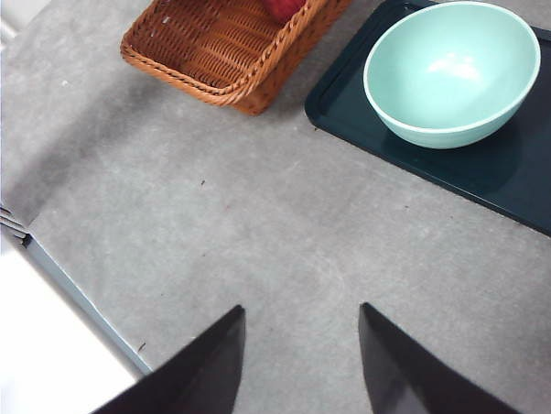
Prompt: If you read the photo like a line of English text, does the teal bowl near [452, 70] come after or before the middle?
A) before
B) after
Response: B

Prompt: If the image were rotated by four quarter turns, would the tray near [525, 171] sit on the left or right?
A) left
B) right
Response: B

